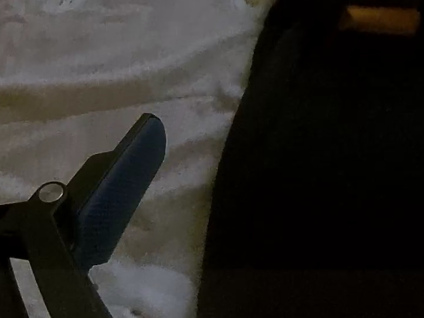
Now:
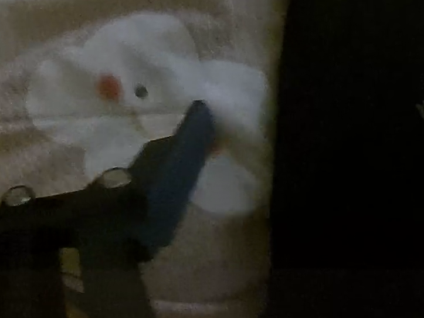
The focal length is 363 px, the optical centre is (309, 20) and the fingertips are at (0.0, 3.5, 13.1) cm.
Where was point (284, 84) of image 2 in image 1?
[204, 284]
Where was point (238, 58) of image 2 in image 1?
[168, 263]
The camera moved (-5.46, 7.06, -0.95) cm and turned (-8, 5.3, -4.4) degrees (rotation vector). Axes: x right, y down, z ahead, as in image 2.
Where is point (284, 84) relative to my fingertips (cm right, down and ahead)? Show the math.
Same point in image 1: (204, 284)
Lens distortion: too large to triangulate
Depth ≈ 13.6 cm
Right of the camera = (x - centre x) × depth / focal length = (284 - 309) × 13.6 / 363 = -0.9 cm
Down from the camera = (y - centre y) × depth / focal length = (84 - 20) × 13.6 / 363 = 2.4 cm
Offset = (right, down, depth) - fingertips = (-0.9, 2.4, 13.6) - (0.0, 3.5, 13.1) = (-0.9, -1.1, 0.5) cm
Between the fingers? maybe
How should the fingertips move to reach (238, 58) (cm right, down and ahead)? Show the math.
Same point in image 1: (168, 263)
Lens distortion: too large to triangulate
Depth ≈ 14.1 cm
Right of the camera = (x - centre x) × depth / focal length = (238 - 309) × 14.1 / 363 = -2.8 cm
Down from the camera = (y - centre y) × depth / focal length = (58 - 20) × 14.1 / 363 = 1.5 cm
Offset = (right, down, depth) - fingertips = (-2.8, 1.5, 14.1) - (0.0, 3.5, 13.1) = (-2.8, -2.0, 1.0) cm
Between the fingers? no
